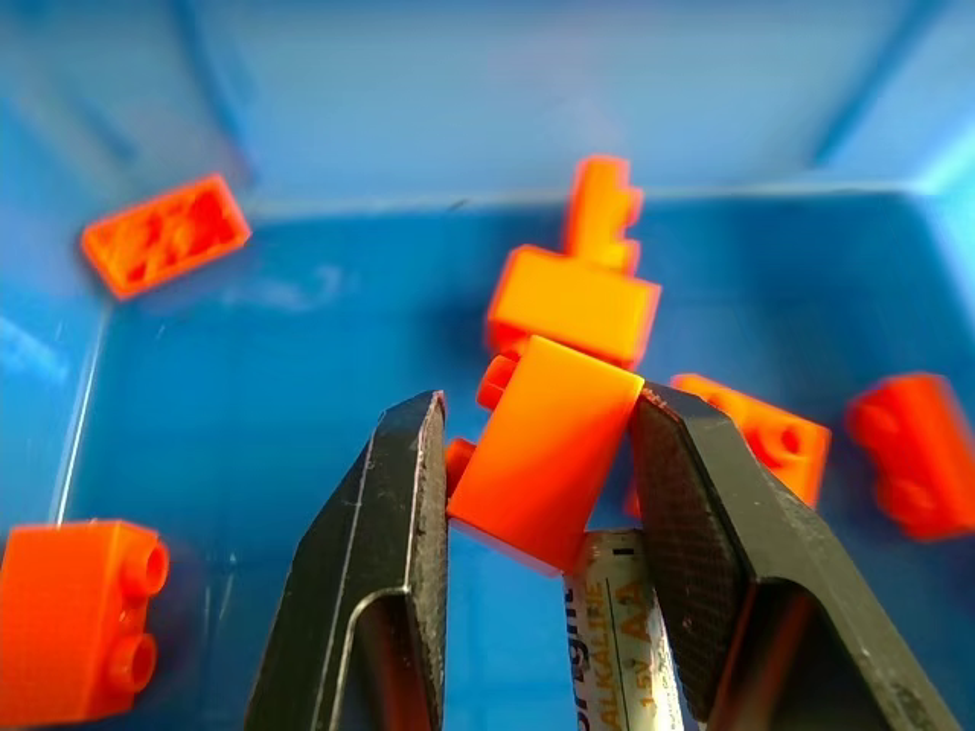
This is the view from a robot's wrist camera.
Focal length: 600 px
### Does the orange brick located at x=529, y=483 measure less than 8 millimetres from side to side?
no

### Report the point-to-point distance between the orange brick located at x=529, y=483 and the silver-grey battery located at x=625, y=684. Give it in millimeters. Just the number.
28

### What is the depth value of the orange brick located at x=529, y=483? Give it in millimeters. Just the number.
87

